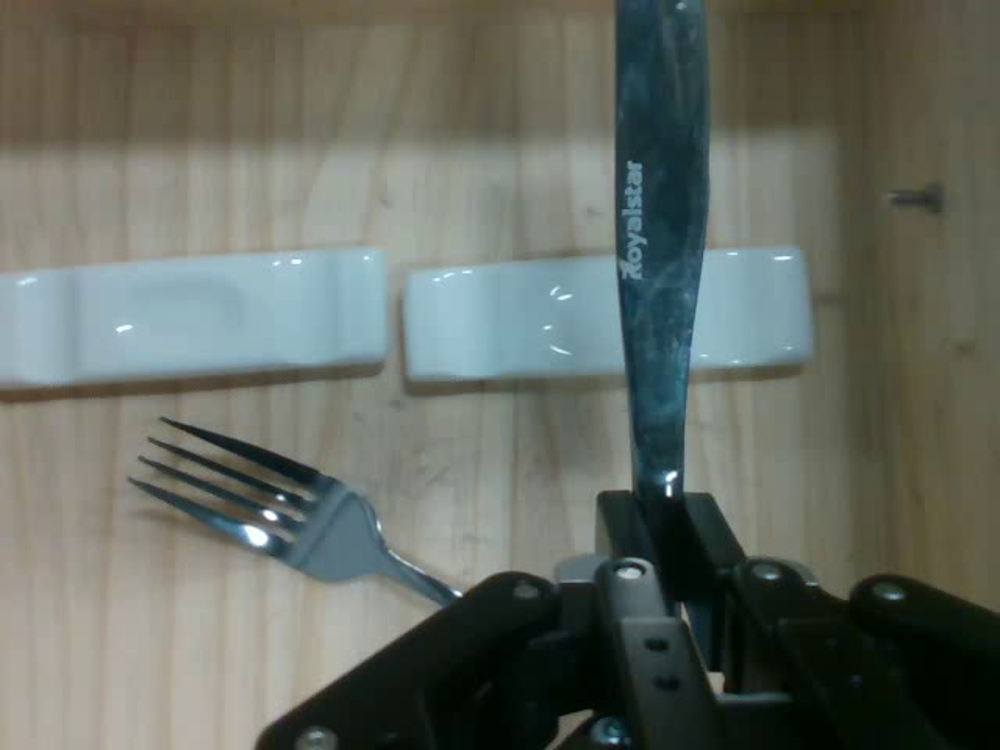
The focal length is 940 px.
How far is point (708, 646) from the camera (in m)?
0.148
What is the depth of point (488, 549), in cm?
27.4
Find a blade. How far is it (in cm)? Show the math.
Pixel: (658, 235)
Edges: (617, 267), (700, 267)
Size in pixels = 700 - 617 = 83 px
Actual size ≈ 1.5 cm
Depth = focal length * actual size / size in pixels = 940 * 1.5 / 83 = 17.0 cm
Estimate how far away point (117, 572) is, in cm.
27.7
